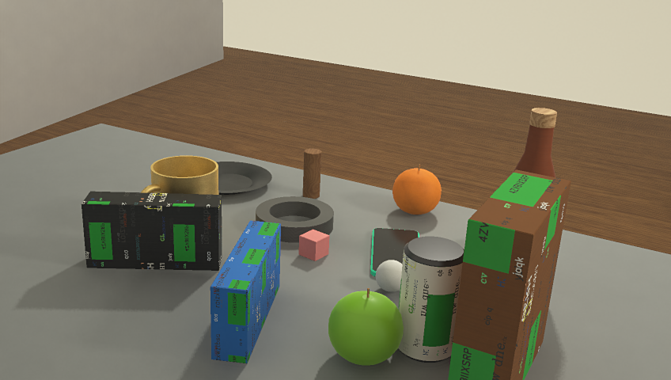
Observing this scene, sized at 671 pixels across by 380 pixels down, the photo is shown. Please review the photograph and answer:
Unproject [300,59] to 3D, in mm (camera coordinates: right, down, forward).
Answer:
(-297, -1096, 6190)

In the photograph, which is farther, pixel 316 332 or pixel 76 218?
pixel 76 218

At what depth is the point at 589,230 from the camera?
3.142 m

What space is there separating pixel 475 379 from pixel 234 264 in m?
0.276

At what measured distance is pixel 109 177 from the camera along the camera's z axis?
124.6 centimetres

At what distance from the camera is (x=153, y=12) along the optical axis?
16.360ft

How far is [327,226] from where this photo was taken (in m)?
1.065

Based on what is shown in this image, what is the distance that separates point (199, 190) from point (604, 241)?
1.970ft

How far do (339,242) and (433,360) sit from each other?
308 mm

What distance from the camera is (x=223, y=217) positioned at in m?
1.116

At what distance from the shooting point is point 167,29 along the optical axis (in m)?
5.183

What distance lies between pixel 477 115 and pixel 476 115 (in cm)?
2.2

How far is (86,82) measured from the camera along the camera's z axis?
442.3cm

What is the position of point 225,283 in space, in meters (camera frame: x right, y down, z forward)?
(-0.112, 0.095, 0.748)

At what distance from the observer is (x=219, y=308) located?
74.8 cm

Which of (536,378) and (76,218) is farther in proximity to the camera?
(76,218)

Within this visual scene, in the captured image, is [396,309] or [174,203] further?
[174,203]

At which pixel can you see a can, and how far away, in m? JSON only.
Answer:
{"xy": [430, 297], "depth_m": 0.753}
